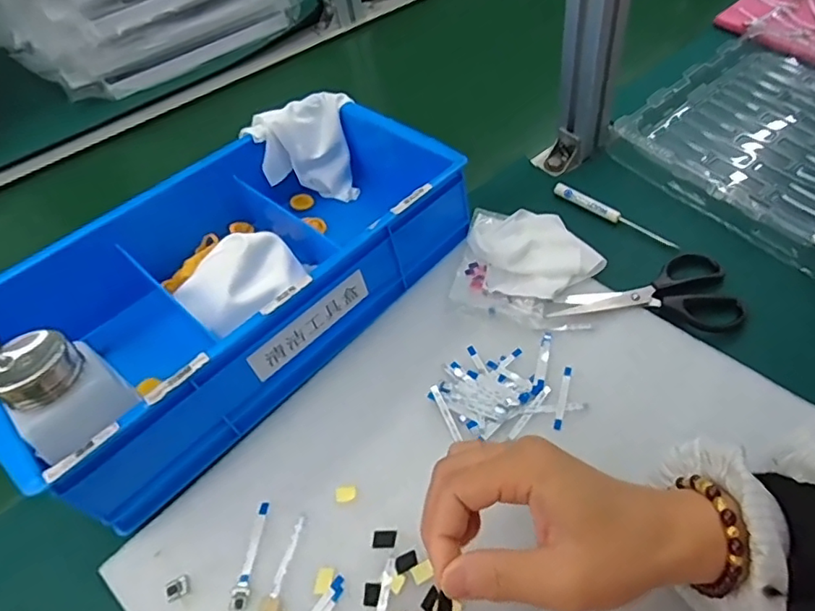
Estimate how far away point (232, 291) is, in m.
0.412
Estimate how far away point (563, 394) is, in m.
0.401
